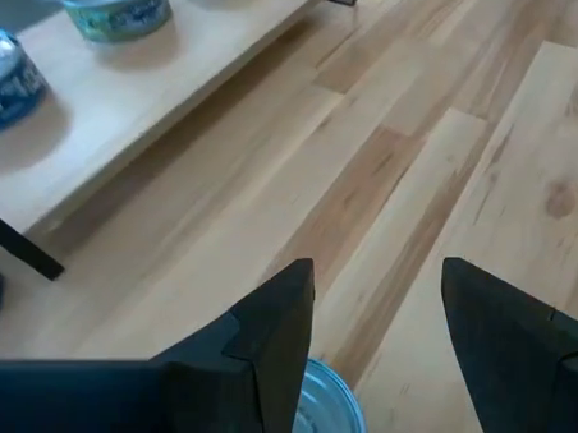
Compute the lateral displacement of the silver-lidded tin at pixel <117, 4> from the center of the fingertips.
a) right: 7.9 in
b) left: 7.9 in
b)
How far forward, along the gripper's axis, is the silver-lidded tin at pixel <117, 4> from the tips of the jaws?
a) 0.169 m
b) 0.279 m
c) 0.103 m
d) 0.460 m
b)
